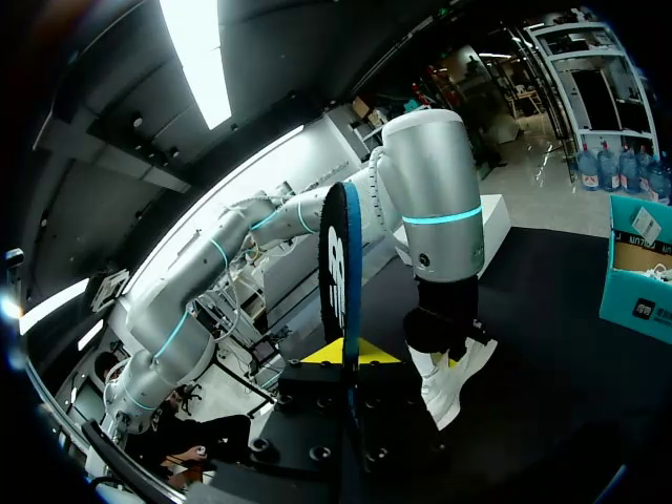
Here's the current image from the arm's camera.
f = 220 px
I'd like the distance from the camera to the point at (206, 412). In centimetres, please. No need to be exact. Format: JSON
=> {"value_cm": 217}
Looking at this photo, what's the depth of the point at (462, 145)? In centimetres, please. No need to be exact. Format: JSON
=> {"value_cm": 19}
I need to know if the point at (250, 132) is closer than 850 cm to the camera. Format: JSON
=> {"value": true}
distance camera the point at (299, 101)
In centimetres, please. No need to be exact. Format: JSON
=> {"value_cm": 406}
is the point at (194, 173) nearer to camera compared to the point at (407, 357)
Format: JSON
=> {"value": false}
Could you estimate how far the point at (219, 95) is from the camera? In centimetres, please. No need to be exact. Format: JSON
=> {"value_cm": 127}
